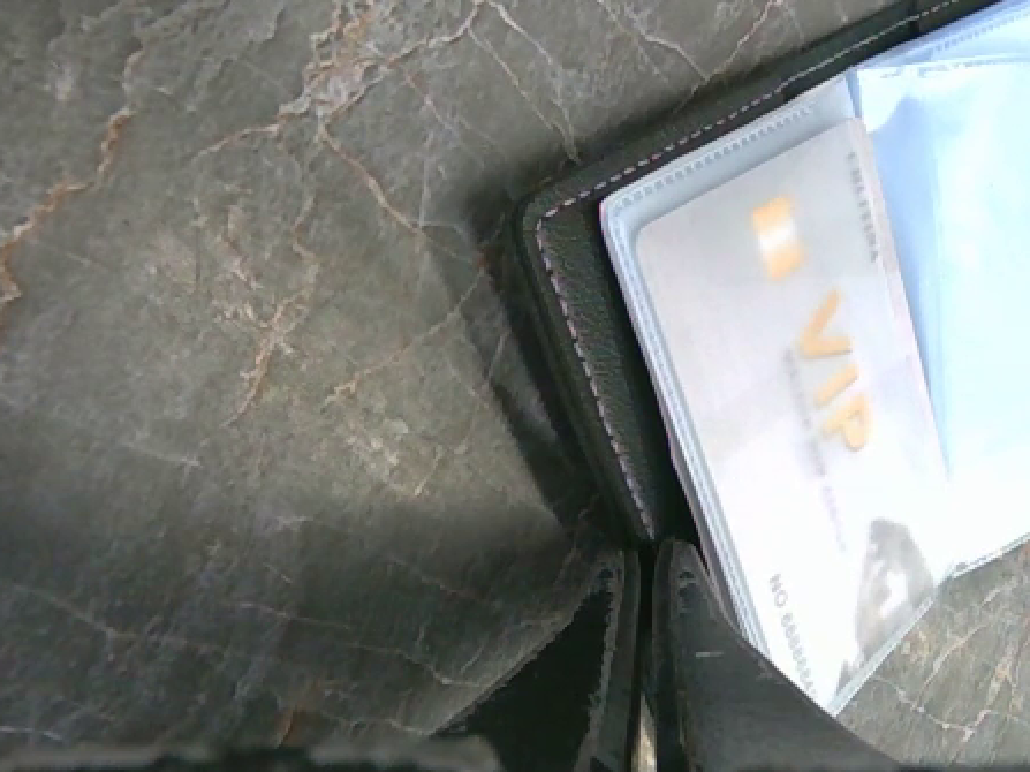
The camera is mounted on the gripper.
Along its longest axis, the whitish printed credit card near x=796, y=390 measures 88 millimeters.
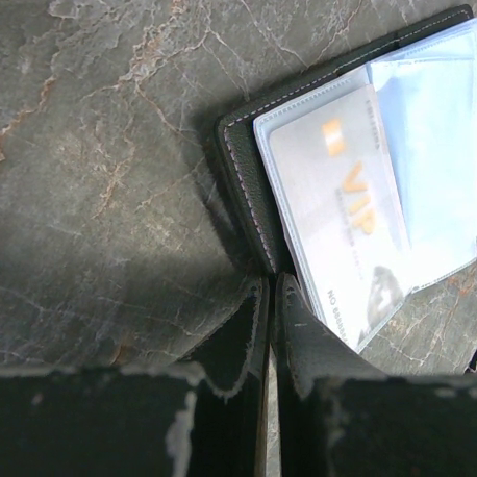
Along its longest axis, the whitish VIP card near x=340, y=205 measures 88 millimeters.
